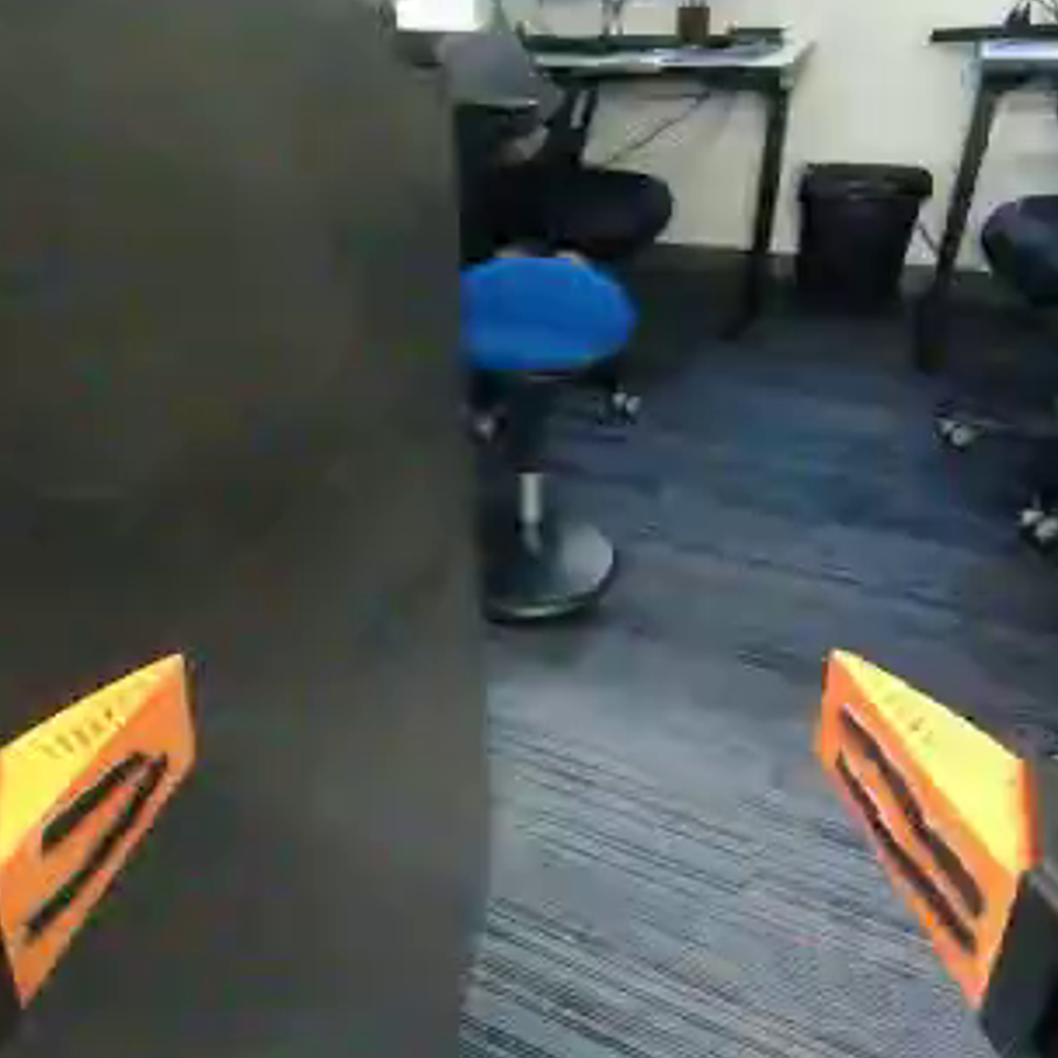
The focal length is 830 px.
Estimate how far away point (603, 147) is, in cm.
295.9
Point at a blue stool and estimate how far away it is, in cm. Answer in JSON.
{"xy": [544, 318], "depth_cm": 121.1}
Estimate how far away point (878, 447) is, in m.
1.913
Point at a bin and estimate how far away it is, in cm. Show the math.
Location: (861, 231)
Edges: (799, 236), (911, 241)
Size in pixels = sqrt((911 - 799)^2 + (241 - 236)^2) = 112 px
Physical size: about 32.9 cm
Distance = focal length * physical size / size in pixels = 830 * 32.9 / 112 = 243.8 cm
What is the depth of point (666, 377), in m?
2.276
